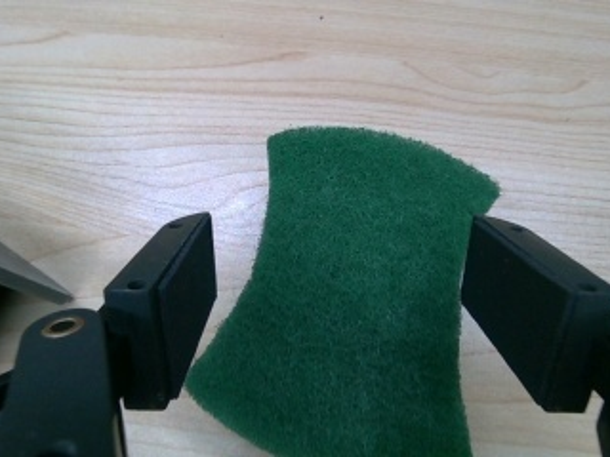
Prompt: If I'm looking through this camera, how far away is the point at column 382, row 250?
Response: The camera is 11.9cm from the point at column 382, row 250.

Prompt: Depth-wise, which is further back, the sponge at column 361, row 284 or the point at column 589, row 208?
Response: The point at column 589, row 208 is the farther one.

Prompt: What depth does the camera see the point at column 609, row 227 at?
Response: About 15.0cm from the camera.

